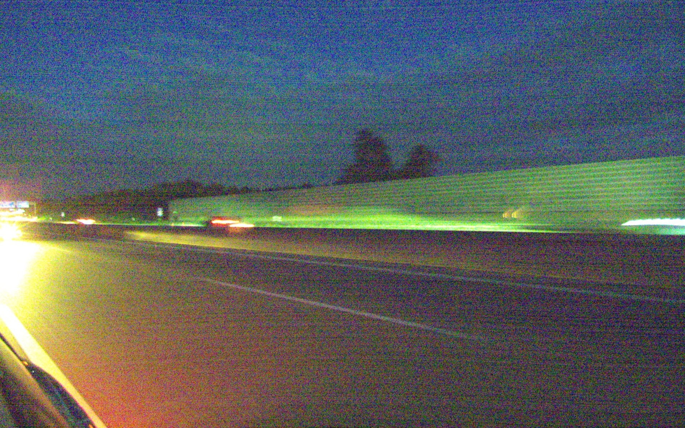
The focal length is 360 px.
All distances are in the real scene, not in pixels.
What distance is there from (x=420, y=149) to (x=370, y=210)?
24599 mm

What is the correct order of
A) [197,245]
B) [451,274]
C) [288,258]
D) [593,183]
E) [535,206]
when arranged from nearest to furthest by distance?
1. [451,274]
2. [288,258]
3. [197,245]
4. [593,183]
5. [535,206]

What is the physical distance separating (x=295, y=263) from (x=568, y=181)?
2170 cm

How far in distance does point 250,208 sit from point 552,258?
4393cm

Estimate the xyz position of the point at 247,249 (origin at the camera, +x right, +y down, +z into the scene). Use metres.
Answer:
(-3.86, 1.54, 15.33)

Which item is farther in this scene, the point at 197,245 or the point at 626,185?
the point at 626,185

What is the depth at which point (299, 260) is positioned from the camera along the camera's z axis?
38.7 ft

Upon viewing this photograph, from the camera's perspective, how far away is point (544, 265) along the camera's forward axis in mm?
7954

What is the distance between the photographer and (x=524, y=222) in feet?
80.9

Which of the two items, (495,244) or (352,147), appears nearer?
(495,244)

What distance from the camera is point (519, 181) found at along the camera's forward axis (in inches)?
1027

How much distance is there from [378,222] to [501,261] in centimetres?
2570

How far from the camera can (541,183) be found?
25.1 metres

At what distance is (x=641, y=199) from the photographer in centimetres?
2164

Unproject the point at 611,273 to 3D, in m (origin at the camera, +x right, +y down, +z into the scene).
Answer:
(5.50, 1.17, 7.14)

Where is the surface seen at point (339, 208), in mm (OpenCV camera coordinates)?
(207, -493, 37790)

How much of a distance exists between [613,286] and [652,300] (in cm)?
115

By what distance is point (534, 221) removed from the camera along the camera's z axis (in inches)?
992

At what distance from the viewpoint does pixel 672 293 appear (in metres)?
6.06

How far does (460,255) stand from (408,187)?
23.4 m

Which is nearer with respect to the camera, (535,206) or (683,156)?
(683,156)

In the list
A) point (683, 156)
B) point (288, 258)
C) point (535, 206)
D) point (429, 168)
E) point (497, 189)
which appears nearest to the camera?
point (288, 258)

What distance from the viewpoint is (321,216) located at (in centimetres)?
3953
